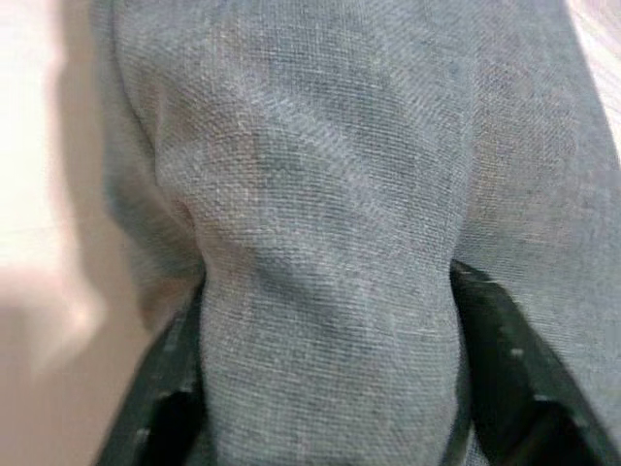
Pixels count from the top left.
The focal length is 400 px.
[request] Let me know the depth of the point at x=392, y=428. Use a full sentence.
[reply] The point at x=392, y=428 sits 6.3 centimetres from the camera.
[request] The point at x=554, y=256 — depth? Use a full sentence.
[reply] The camera sees the point at x=554, y=256 at a depth of 11.0 centimetres.
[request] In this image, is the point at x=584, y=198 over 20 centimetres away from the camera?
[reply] No.
